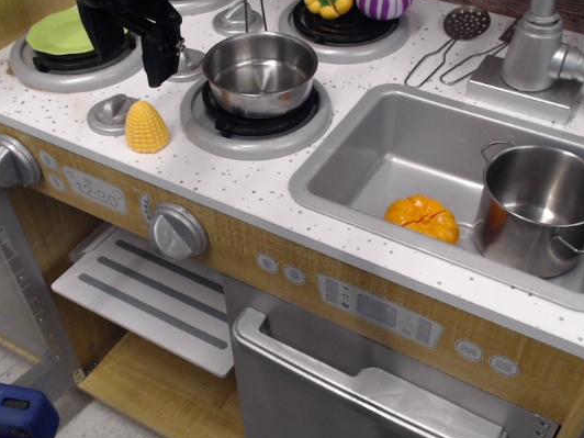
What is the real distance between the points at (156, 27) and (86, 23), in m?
0.072
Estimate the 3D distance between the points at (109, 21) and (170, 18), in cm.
8.2
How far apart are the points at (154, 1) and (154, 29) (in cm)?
2.0
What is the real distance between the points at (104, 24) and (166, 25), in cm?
8.1
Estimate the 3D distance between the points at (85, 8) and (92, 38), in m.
0.029
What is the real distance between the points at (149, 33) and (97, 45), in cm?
7.0
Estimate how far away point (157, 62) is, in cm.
49.9
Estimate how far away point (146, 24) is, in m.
0.498
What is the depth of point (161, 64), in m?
0.517
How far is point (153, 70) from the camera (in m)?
0.509
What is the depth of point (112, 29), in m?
0.536
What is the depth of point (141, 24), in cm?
49.8
